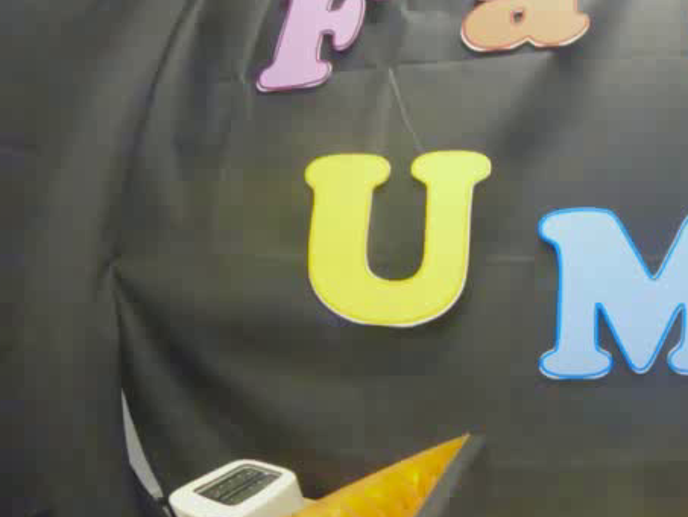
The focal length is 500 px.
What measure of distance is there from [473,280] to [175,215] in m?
0.701

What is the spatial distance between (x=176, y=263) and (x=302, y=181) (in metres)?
0.384

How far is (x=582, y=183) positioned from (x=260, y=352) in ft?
2.302

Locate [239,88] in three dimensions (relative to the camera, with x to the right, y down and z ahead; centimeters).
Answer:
(-26.8, -39.9, 102.2)

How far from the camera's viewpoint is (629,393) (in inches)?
25.31

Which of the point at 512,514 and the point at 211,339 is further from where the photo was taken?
the point at 211,339

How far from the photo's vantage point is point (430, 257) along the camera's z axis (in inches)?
31.34

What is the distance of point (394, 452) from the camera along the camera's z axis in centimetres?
83.3

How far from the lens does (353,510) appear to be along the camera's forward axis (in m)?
0.117

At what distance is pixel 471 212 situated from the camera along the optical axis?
30.53 inches

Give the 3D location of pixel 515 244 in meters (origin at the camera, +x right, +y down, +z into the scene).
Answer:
(0.276, -0.026, 0.744)

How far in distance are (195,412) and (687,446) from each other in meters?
1.013

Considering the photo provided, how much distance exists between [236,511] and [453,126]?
77.8 centimetres

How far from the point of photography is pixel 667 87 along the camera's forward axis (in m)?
0.623

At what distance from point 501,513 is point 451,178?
68.1cm

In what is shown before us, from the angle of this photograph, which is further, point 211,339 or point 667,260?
point 211,339

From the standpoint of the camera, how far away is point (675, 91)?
617mm

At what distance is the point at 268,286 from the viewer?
0.944 meters

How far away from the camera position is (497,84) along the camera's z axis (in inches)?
30.06

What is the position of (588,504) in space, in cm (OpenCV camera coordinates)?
(36.2, 50.3, 67.5)
